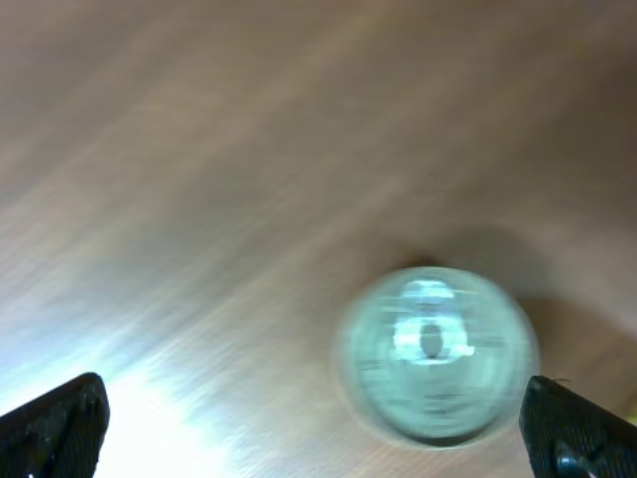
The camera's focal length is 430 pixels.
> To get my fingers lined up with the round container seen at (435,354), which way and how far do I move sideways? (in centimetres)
5.8 cm to the right, more or less.
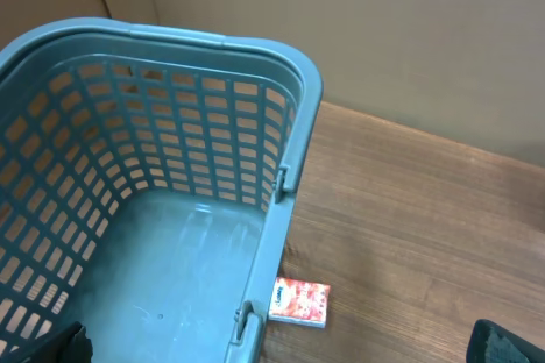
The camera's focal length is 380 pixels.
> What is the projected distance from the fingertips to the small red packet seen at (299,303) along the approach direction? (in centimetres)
The small red packet seen at (299,303): 30.3 cm.
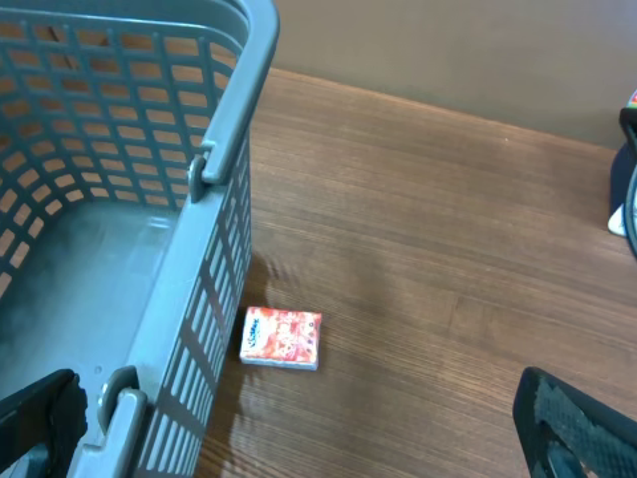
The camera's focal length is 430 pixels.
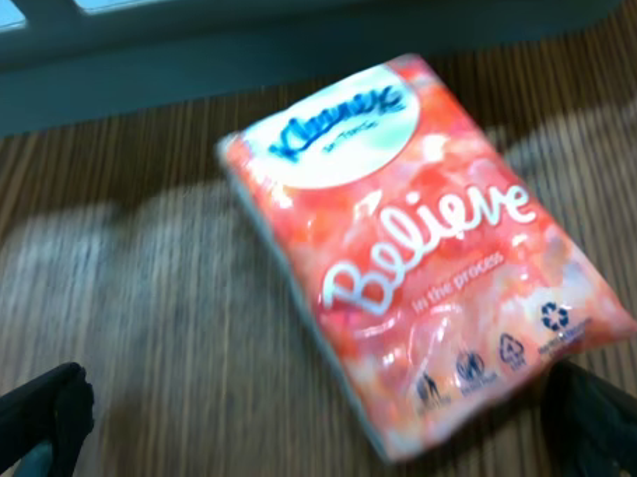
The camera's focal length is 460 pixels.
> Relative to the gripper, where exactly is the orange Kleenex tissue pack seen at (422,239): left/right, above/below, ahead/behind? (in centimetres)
Should be 2.0 cm to the right, 3.3 cm up and 0.4 cm forward.
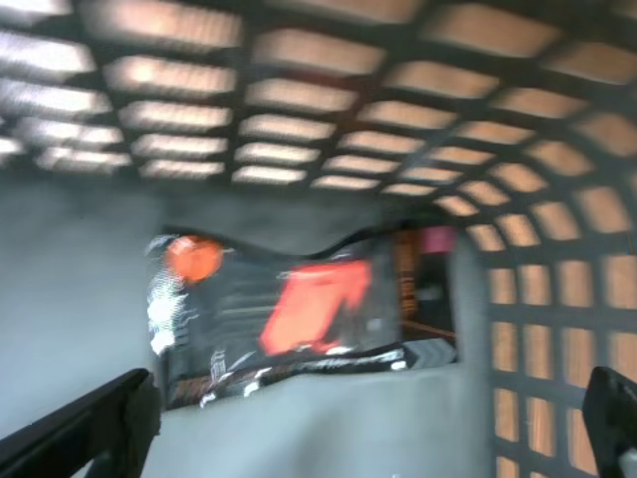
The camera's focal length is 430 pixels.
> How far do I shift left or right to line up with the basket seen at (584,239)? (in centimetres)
I'd say 10.6 cm to the right.
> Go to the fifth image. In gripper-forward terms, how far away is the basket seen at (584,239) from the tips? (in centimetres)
The basket seen at (584,239) is 12.2 cm ahead.
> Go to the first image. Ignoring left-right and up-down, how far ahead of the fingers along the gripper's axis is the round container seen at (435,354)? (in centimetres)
9.3 cm.
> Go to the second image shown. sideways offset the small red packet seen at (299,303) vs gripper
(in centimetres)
It's 2.4 cm to the right.
